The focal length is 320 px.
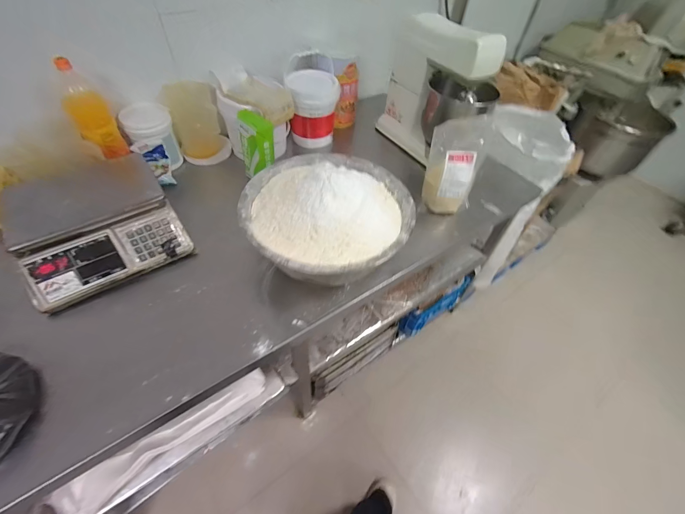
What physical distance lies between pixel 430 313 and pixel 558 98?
51.49 inches

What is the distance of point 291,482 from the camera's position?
1243 millimetres

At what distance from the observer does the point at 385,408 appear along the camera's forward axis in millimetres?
1406

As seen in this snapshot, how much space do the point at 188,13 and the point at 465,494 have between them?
1.91m

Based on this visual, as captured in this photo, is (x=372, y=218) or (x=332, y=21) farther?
(x=332, y=21)

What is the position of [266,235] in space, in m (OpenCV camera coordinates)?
(-0.167, -0.047, 0.709)

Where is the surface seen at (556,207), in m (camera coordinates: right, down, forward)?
(1.354, -0.309, 2.032)

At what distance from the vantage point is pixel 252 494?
1.21 meters

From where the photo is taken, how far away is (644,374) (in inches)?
72.20

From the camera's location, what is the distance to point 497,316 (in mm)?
1754

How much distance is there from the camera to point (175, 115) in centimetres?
98.5

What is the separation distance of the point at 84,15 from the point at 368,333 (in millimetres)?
1174

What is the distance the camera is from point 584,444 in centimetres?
150.5

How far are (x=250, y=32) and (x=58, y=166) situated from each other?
696mm

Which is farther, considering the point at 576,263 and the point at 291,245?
the point at 576,263

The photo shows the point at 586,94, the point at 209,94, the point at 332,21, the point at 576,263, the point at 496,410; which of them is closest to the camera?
the point at 209,94

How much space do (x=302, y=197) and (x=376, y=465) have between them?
3.781 feet

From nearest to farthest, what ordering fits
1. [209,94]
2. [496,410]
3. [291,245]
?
[291,245], [209,94], [496,410]

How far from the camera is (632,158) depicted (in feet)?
5.98

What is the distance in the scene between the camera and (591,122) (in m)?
1.76

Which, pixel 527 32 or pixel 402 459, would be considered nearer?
pixel 402 459

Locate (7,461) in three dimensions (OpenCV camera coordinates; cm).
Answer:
(-56.4, 34.5, 54.1)

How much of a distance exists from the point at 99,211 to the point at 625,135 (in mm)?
2392
